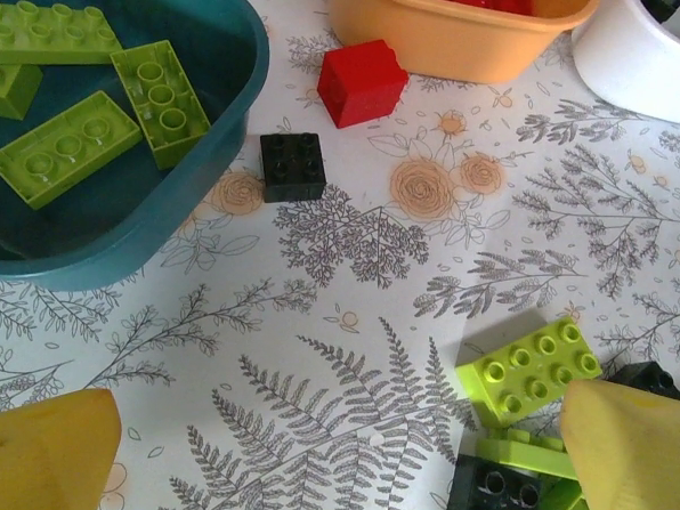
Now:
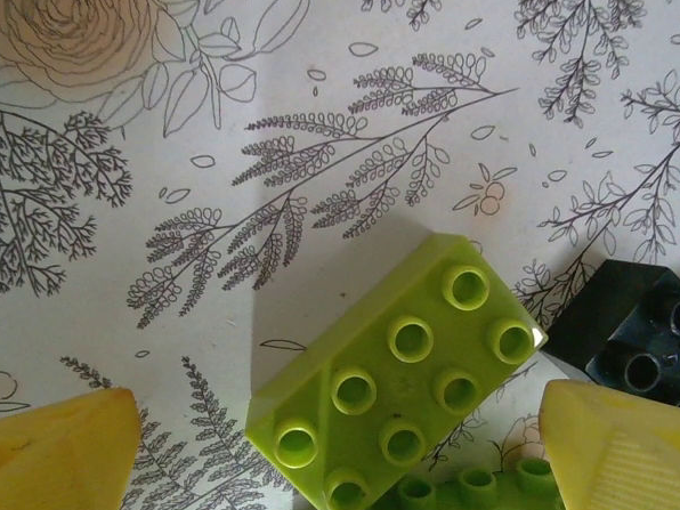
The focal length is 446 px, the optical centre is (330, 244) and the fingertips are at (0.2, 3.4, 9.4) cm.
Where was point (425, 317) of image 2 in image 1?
[554, 338]
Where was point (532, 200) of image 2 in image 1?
[591, 324]
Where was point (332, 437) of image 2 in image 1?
[509, 377]
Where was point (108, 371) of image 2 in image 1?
[396, 330]
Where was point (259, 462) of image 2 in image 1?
[452, 402]
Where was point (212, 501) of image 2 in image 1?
[425, 414]
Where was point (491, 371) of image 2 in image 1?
[578, 373]
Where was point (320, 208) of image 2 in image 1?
[500, 294]
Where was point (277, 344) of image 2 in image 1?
[471, 346]
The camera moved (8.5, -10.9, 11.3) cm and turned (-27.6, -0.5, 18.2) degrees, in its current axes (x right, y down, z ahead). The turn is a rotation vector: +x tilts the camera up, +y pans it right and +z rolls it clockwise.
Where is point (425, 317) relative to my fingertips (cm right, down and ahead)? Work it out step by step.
In image 1: (554, 338)
Lens distortion: small
Corrected for the turn = (554, 338) rotated by (27.6, 0.5, -18.2) degrees = (555, 40)
Parallax in y = 40 − 317 = -277 px
Pixels from centre = 40 − 244 = -204 px
Depth = (focal length × move down − pixels from centre × move ahead) / parallax = (446 × (-10.9) − (-204) × 11.3) / (-277) = (-4861.4 − (-2305.2)) / (-277) = -2556.2 / (-277) = 9.2 cm
Right of the camera = (x − centre x) × depth / focal length = (425 − 330) × 9.2 / 446 = 2.0 cm
Down from the camera = (y − centre y) × depth / focal length = (317 − 244) × 9.2 / 446 = 1.5 cm
Offset = (right, down, depth) − fingertips = (2.0, 1.5, 9.2) − (0.2, 3.4, 9.4) = (1.8, -1.9, -0.2) cm
Between the fingers? maybe
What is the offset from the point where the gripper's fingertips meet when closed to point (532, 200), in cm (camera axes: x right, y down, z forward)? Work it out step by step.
In image 1: (591, 324)
Lens distortion: small
Corrected for the turn = (591, 324) rotated by (27.6, 0.5, -18.2) degrees = (594, 11)
Parallax in y = 11 − 200 = -189 px
Pixels from centre = 11 − 244 = -233 px
Depth = (focal length × move down − pixels from centre × move ahead) / parallax = (446 × (-10.9) − (-233) × 11.3) / (-189) = (-4861.4 − (-2632.9)) / (-189) = -2228.5 / (-189) = 11.8 cm
Right of the camera = (x − centre x) × depth / focal length = (532 − 330) × 11.8 / 446 = 5.3 cm
Down from the camera = (y − centre y) × depth / focal length = (200 − 244) × 11.8 / 446 = -1.2 cm
Offset = (right, down, depth) − fingertips = (5.3, -1.2, 11.8) − (0.2, 3.4, 9.4) = (5.1, -4.6, 2.4) cm
Between the fingers? no
